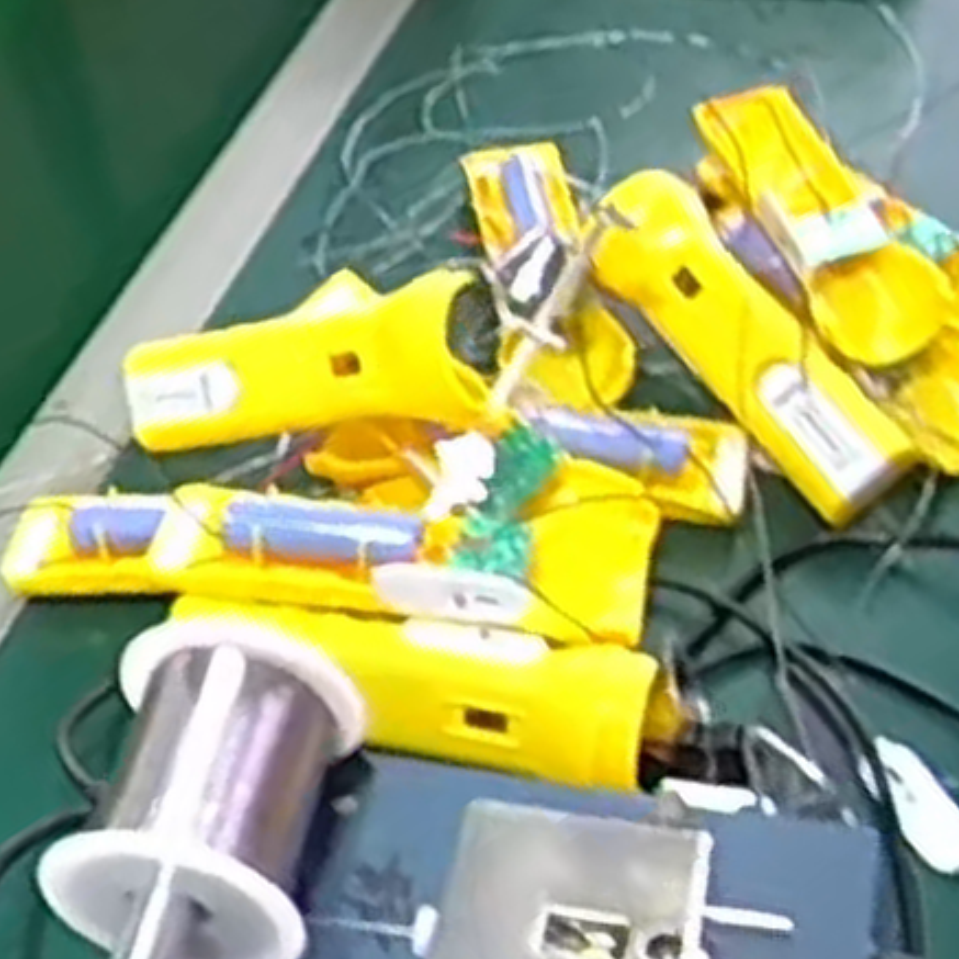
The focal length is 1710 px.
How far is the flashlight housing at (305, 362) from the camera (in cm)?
63.8
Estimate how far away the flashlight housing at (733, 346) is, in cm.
67.0
